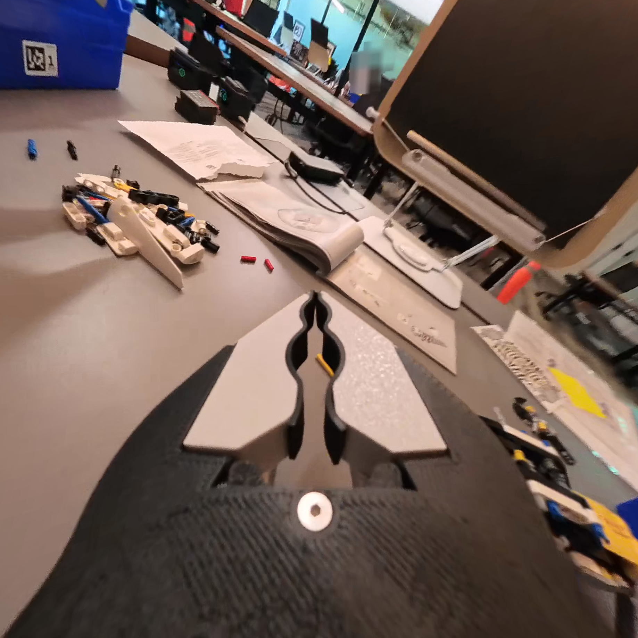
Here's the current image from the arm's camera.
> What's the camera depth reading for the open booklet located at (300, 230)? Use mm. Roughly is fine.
330
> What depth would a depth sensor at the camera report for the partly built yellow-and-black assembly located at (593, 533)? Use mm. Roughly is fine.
159
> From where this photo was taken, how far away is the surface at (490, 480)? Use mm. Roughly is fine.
59
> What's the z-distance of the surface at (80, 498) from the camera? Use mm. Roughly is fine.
116
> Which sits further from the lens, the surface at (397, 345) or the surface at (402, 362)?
surface at (397, 345)
